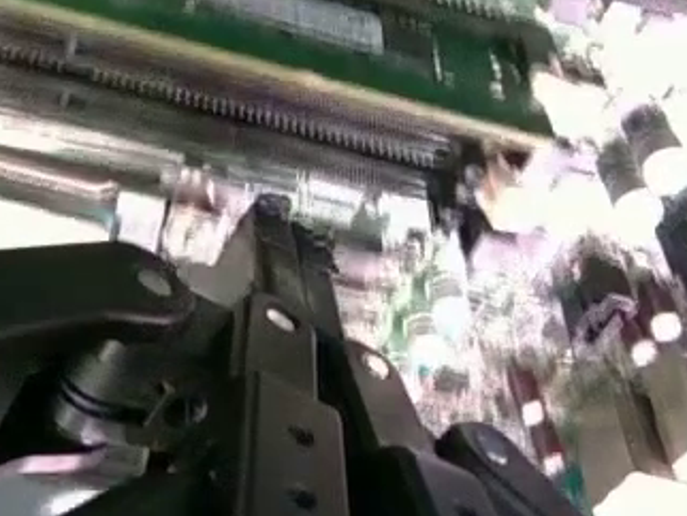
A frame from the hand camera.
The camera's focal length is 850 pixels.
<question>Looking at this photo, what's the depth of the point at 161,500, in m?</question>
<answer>It's roughly 0.079 m from the lens.</answer>
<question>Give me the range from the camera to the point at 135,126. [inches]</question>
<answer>Maybe 6.1 in.</answer>
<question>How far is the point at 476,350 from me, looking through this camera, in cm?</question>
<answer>I'd estimate 20.2 cm.</answer>
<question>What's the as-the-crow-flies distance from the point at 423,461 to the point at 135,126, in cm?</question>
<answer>I get 8.9 cm.</answer>
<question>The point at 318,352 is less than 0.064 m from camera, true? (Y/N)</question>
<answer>N.</answer>
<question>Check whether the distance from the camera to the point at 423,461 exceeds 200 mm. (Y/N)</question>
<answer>N.</answer>
